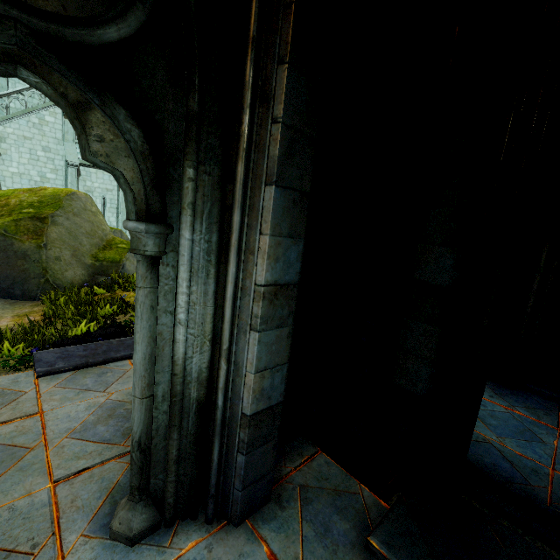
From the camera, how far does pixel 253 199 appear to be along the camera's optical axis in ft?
5.84

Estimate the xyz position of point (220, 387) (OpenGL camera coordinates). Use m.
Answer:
(-0.41, -0.75, -1.95)

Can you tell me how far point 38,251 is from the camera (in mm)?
8266

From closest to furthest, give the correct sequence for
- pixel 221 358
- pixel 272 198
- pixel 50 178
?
1. pixel 272 198
2. pixel 221 358
3. pixel 50 178

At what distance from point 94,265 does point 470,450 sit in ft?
36.8

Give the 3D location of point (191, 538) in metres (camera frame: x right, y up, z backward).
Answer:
(-0.65, -1.89, -2.05)

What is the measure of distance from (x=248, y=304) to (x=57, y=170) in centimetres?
2460

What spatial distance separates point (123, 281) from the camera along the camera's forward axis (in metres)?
8.54

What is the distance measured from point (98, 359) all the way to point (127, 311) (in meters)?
2.36

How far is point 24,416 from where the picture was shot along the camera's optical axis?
2988 millimetres

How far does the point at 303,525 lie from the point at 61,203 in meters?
12.1

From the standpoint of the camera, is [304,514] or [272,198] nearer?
[272,198]

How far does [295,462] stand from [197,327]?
190cm

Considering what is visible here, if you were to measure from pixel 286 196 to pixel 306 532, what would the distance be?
2535 millimetres

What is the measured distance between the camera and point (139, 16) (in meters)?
1.41

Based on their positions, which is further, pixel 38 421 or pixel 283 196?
pixel 38 421

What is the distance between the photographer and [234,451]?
2082 millimetres

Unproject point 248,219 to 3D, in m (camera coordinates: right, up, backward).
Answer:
(-0.20, 0.39, -1.79)

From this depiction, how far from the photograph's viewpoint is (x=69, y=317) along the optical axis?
566 centimetres

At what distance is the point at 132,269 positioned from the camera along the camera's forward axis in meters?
11.1

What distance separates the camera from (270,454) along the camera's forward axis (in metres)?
2.26

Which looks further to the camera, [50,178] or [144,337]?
[50,178]

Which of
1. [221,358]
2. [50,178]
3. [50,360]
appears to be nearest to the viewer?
[221,358]
